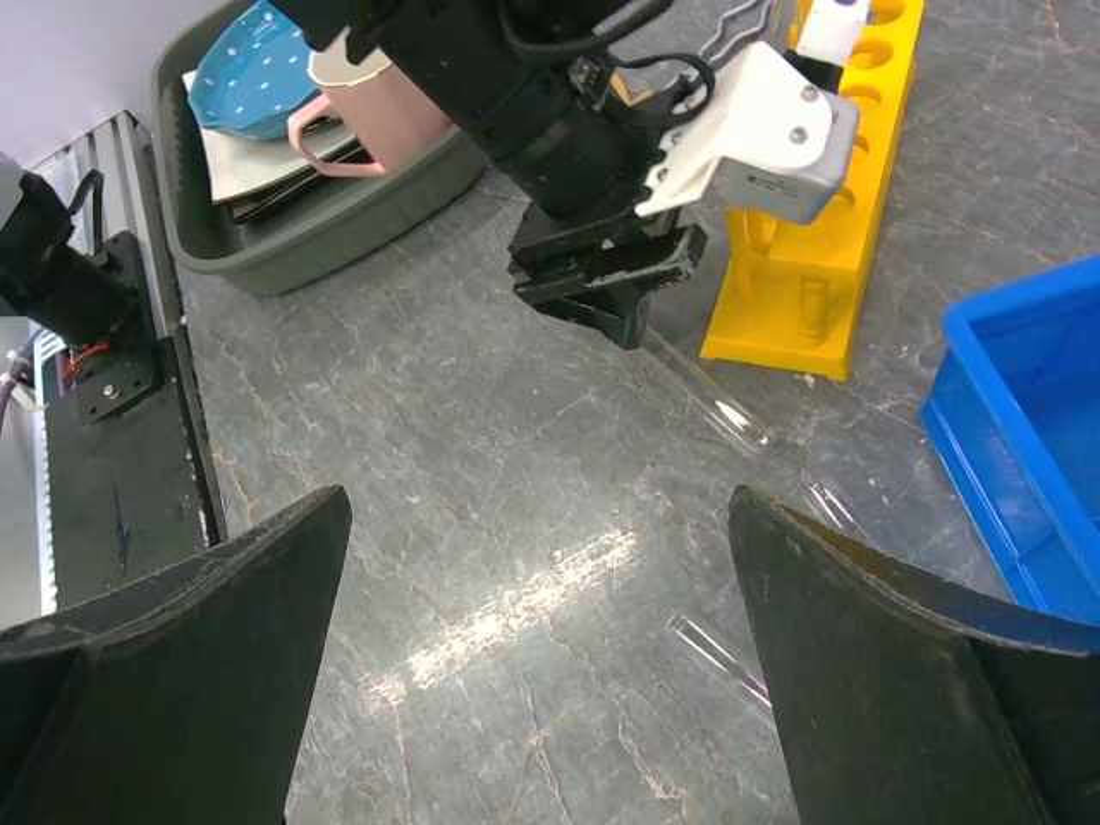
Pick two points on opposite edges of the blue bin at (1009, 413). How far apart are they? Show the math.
True size ≈ 13.2 cm
Opposite edges: (1010, 284), (1010, 592)
Apparent size = 592 - 284 = 308 px
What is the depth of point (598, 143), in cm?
26.6
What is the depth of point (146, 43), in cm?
68.6
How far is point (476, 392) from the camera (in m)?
0.42
